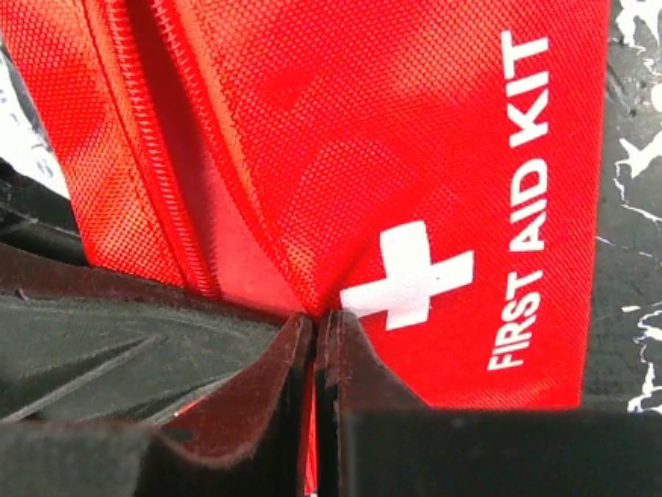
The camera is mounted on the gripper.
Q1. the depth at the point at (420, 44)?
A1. 12.4 cm from the camera.

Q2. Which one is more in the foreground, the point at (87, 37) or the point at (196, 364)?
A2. The point at (87, 37) is in front.

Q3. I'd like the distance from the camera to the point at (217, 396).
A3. Close to 9.0 cm.

